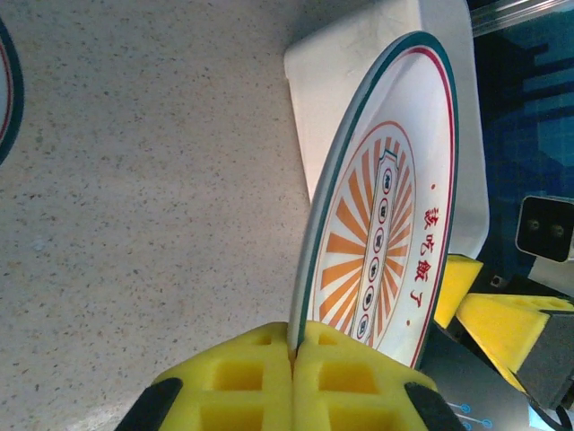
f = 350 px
Of the spot at pixel (413,360) and the spot at pixel (280,353), the camera is farther from the spot at pixel (413,360).
As the crow flies, the spot at pixel (369,202) to the spot at pixel (343,215) is 0.024 m.
Of the two, the spot at pixel (115,339) and the spot at pixel (343,215), the one nearest the camera is the spot at pixel (343,215).
